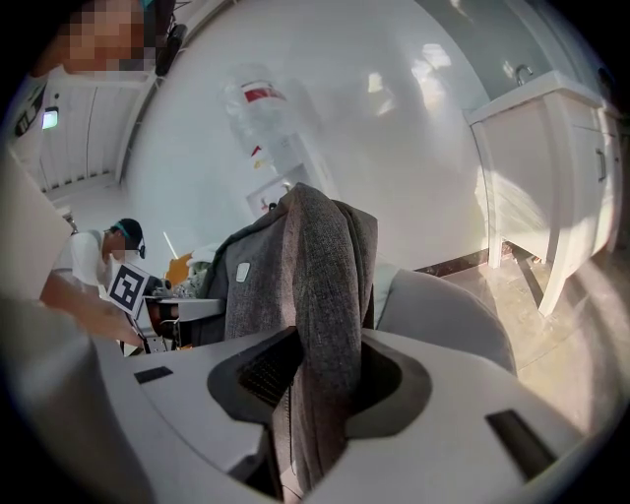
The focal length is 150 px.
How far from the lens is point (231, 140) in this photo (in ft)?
2.119

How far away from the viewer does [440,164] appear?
45.4cm

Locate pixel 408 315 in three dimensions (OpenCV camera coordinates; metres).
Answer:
(0.129, 0.089, 0.187)

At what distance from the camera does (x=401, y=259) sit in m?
0.688

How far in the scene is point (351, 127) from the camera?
0.494 meters

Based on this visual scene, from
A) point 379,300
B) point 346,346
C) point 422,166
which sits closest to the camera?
point 346,346

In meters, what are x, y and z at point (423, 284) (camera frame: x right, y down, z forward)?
(0.158, 0.047, 0.194)

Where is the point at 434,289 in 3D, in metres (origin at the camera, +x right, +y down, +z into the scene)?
(0.165, 0.052, 0.177)

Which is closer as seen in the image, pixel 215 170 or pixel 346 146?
pixel 346 146

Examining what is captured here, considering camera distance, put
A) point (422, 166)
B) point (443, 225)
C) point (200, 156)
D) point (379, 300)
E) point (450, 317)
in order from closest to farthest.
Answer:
1. point (450, 317)
2. point (379, 300)
3. point (422, 166)
4. point (443, 225)
5. point (200, 156)

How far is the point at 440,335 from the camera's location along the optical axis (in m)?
0.139

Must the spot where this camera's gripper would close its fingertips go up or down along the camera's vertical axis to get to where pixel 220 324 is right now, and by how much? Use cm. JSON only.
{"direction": "down", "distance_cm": 4.4}

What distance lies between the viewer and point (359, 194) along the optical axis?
0.607 metres

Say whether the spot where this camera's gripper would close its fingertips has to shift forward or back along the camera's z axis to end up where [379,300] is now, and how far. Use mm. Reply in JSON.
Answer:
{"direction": "forward", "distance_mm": 132}

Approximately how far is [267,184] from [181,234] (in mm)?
1317

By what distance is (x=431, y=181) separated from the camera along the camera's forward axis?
49.6 cm

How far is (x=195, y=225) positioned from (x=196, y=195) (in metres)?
0.264

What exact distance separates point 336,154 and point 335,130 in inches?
4.04

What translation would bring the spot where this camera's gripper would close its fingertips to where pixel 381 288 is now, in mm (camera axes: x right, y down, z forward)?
(115, 8, 134)

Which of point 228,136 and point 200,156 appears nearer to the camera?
point 228,136

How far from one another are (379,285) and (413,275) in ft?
0.199

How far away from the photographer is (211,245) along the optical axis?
746mm

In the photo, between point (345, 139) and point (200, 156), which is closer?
point (345, 139)

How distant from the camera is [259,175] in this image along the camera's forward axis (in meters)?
0.420

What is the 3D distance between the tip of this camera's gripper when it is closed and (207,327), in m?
0.166

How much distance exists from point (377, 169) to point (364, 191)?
105 millimetres

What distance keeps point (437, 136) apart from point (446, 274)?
0.669 m
